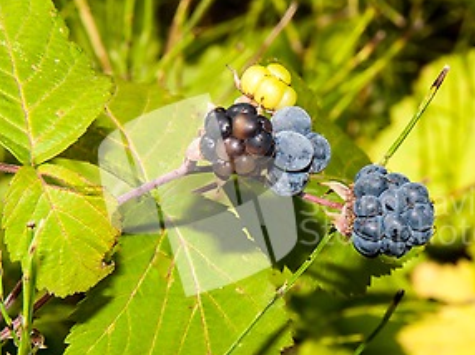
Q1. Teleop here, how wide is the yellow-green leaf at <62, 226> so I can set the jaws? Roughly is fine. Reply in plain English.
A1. Somewhere near 0.02 meters.

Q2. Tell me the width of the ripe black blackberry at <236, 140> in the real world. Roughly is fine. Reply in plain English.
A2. I'd put it at 0.01 meters.

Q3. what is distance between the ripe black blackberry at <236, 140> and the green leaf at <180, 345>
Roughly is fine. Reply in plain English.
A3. My estimate is 0.04 meters.

